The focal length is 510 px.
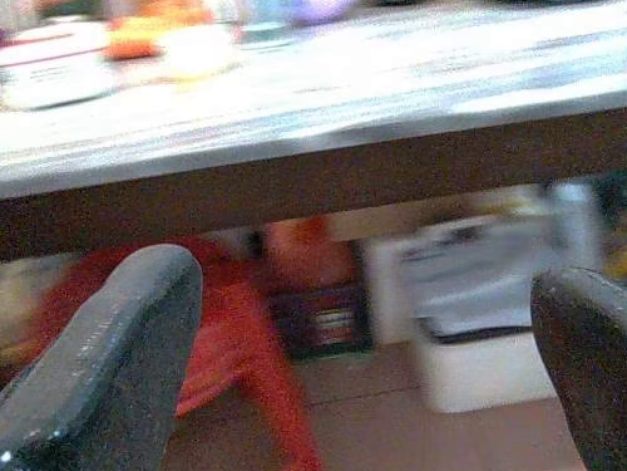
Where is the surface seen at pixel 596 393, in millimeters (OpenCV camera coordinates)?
(44, 25, 77)

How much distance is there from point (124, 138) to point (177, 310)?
378mm

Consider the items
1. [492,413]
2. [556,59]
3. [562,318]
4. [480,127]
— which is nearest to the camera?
[562,318]

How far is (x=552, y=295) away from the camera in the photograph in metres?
0.092

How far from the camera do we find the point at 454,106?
40.2 cm

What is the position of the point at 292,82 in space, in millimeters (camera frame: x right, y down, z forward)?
(-20, -152, 514)

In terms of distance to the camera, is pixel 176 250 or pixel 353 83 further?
pixel 353 83

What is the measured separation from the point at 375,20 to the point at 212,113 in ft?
1.366

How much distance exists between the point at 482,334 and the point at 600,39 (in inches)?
18.78

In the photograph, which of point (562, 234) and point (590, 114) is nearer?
point (590, 114)

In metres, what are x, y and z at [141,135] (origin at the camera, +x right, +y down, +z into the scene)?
(-0.142, -0.083, 0.430)

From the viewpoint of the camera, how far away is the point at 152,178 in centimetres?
40.3

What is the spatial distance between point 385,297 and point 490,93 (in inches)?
25.93

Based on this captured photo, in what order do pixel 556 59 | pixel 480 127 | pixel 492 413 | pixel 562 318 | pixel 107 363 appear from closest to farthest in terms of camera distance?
pixel 107 363 < pixel 562 318 < pixel 480 127 < pixel 556 59 < pixel 492 413

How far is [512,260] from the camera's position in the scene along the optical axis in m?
0.903

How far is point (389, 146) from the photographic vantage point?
1.340ft

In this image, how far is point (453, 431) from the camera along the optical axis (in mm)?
917

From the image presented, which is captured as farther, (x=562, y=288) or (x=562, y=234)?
(x=562, y=234)

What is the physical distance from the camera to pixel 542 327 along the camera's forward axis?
0.314 ft

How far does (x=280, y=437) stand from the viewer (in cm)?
77.3

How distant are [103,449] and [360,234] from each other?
0.923m

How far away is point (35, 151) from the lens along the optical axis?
1.404 ft

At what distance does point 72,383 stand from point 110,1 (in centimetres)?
89.4
